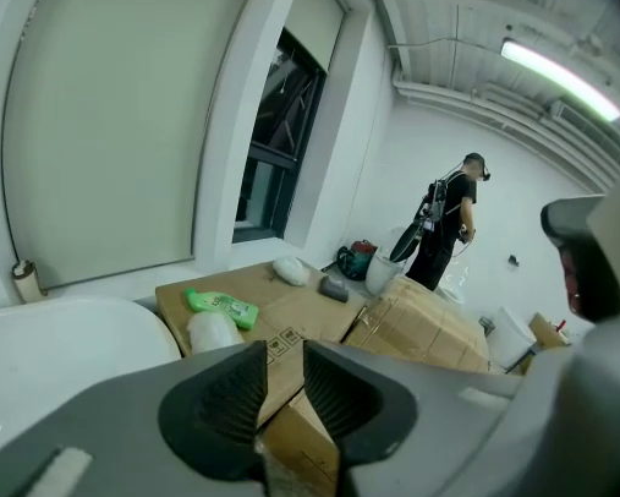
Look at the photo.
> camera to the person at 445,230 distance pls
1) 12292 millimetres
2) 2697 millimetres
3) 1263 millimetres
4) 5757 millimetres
3
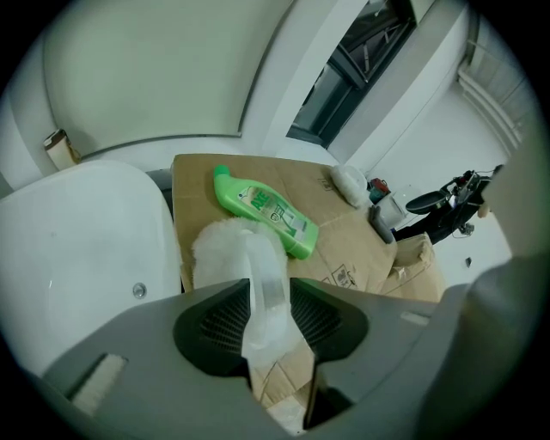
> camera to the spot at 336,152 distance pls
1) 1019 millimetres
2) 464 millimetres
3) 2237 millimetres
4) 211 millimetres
1
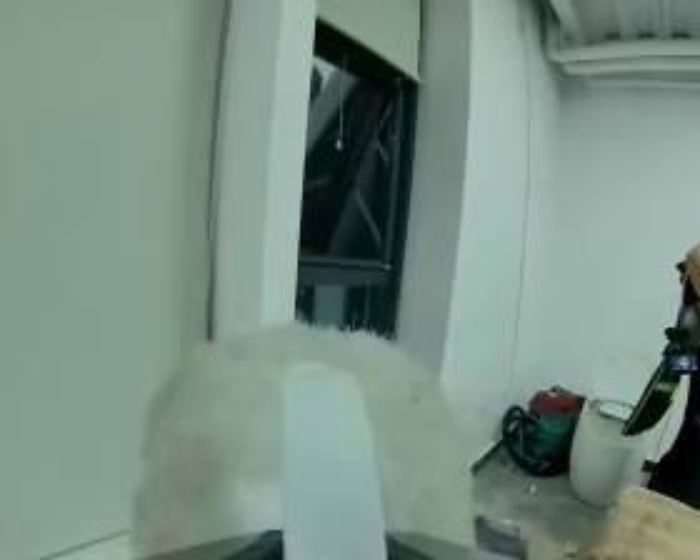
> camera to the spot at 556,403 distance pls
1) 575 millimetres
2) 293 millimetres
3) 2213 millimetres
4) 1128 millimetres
3
